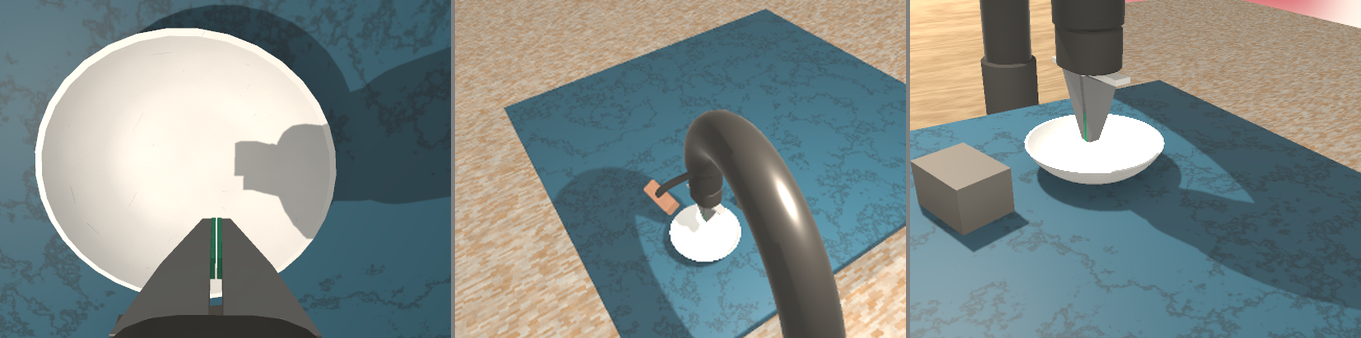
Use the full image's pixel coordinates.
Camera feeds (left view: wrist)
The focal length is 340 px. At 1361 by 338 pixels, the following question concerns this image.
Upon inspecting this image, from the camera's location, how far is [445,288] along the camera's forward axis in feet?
0.826

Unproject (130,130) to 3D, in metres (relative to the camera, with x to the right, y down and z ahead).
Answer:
(-0.053, -0.022, 0.190)

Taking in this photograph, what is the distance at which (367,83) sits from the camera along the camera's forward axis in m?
0.189

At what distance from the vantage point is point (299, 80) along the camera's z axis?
0.502 feet

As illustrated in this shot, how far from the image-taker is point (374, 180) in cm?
21.4

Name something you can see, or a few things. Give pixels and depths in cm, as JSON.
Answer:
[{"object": "bowl", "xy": [182, 152], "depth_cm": 19.7}]

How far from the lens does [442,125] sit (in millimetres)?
200

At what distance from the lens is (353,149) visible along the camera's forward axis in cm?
20.5

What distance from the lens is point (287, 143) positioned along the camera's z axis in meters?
0.187

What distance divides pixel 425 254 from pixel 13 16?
286 mm

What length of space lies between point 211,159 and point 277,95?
5.4 cm

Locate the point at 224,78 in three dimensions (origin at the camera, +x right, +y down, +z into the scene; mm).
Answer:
(-1, -46, 172)

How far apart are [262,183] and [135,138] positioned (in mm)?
78

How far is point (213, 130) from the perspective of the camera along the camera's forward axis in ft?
0.631

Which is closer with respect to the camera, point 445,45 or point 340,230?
point 445,45

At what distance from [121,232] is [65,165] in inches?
2.07
